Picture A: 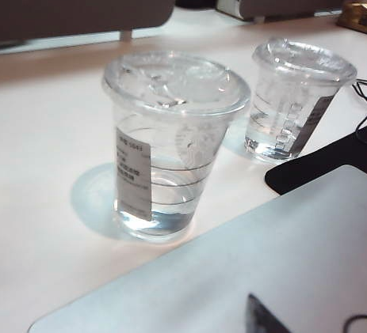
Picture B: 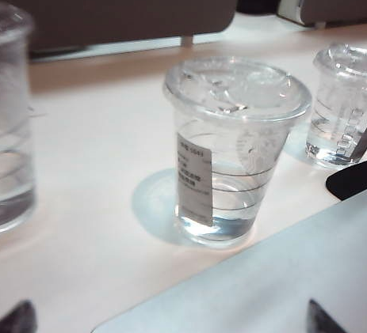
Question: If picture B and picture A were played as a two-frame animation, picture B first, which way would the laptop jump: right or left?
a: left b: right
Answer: a

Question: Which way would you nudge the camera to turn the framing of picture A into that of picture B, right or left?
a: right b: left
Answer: b

